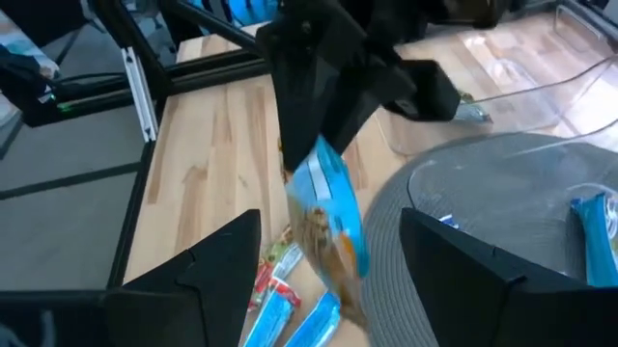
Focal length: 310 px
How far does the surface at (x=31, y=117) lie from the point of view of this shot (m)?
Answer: The camera is 0.585m from the surface at (x=31, y=117).
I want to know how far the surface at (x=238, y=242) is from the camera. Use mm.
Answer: I'd estimate 81mm.
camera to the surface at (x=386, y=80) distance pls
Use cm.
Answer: About 17.0cm from the camera.
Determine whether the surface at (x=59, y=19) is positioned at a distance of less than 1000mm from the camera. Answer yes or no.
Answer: no
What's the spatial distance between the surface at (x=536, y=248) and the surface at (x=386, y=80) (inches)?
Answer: I'd say 10.8in.
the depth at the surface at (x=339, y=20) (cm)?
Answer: I'd say 14.0cm.
